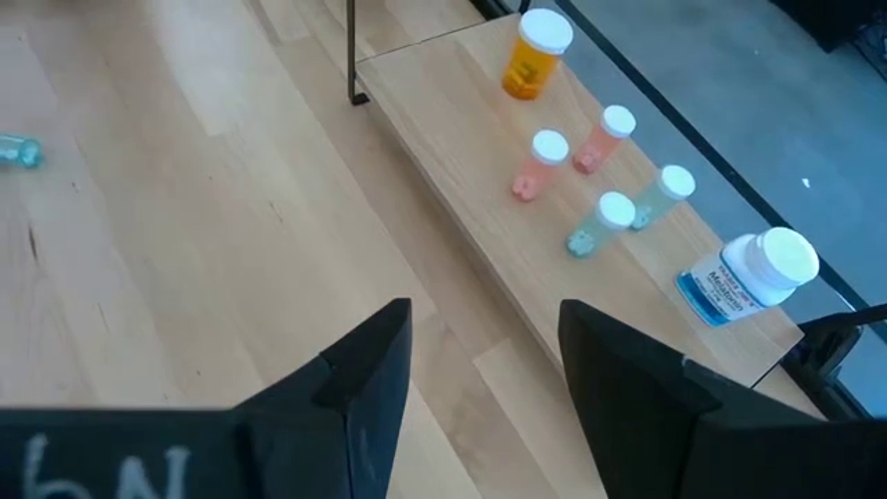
Input: What two moves in the plane at right angles to the fingers would put the TCP in line with the orange bottle located at (534, 56)?
Output: Right 6.5 centimeters and up 7.4 centimeters.
Input: how far r the fingers from the white bottle located at (757, 270)
Output: 26.9 centimeters.
Input: how far forward must the claw go to be level with the orange bottle located at (534, 56)
Output: 31.2 centimeters.
